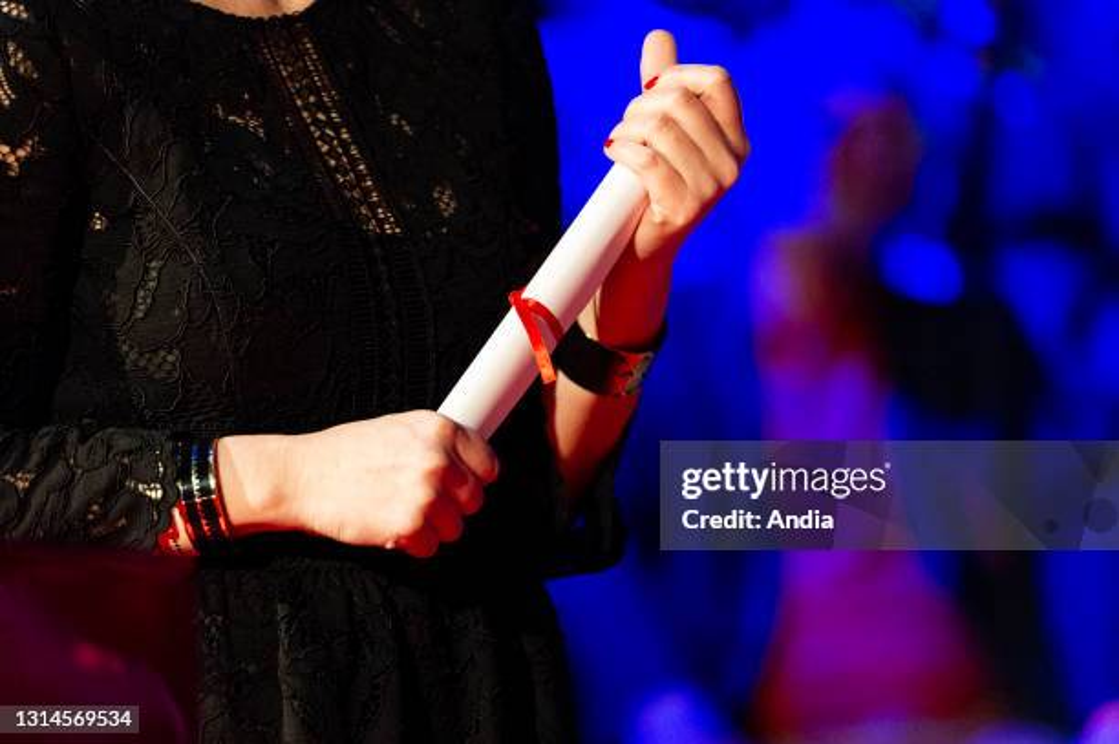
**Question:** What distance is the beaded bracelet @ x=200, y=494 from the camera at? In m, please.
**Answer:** around 1.36 meters

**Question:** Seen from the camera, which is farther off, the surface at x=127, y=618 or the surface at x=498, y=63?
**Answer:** the surface at x=498, y=63

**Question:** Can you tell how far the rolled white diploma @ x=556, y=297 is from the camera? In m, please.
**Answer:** around 1.35 meters

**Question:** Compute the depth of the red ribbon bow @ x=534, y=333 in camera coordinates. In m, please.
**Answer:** around 1.34 meters

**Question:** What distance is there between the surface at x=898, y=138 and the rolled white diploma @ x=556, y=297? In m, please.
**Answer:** around 0.75 meters

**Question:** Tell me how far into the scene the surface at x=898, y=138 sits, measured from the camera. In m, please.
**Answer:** around 2.02 meters

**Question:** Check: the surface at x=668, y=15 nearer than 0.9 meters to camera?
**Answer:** nope

